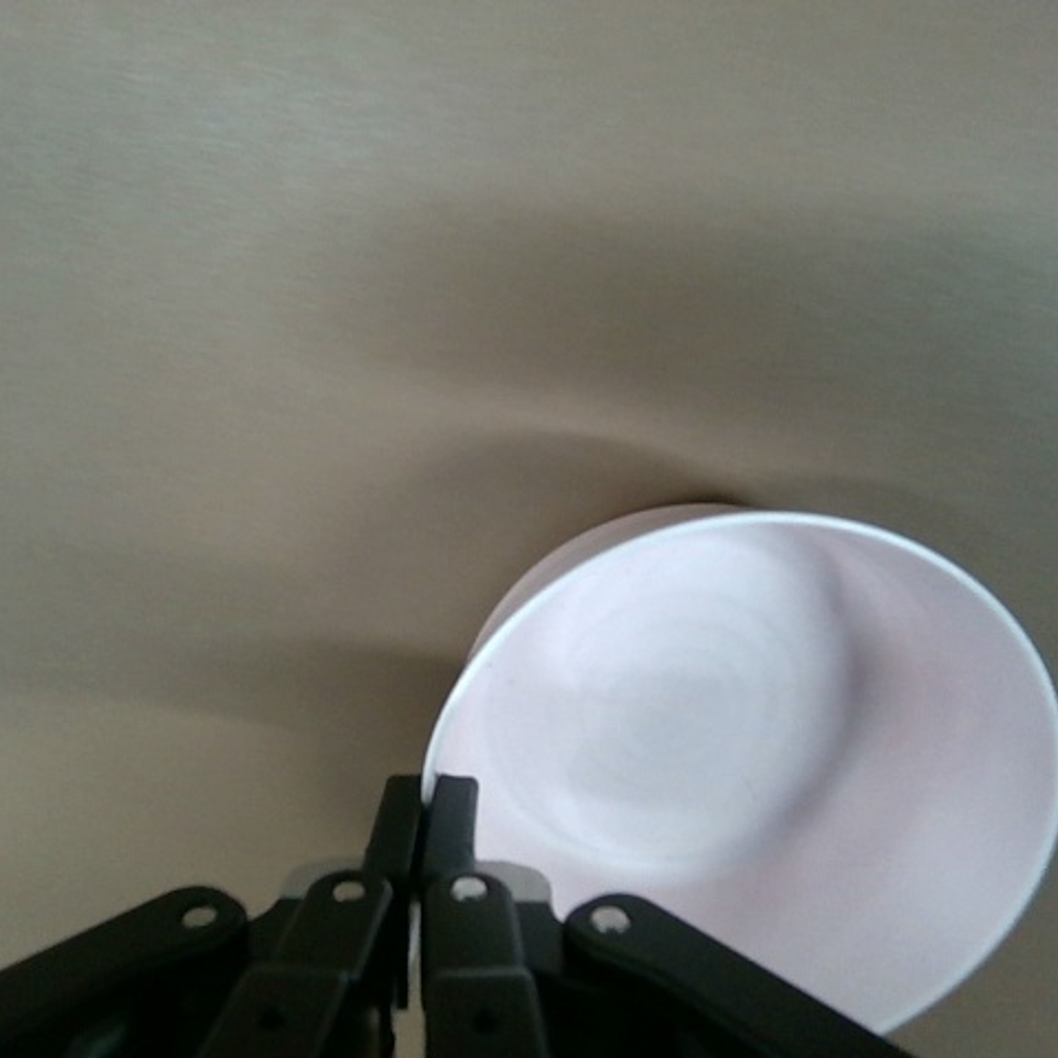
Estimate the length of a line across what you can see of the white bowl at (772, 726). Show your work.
Real size ≈ 10.6 cm
Edge pixels: (482, 633), (1053, 843)
Apparent size = √((1053 - 482)² + (843 - 633)²) = 608 px
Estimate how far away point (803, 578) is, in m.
0.17
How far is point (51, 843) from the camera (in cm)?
21.8
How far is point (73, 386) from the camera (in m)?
0.18
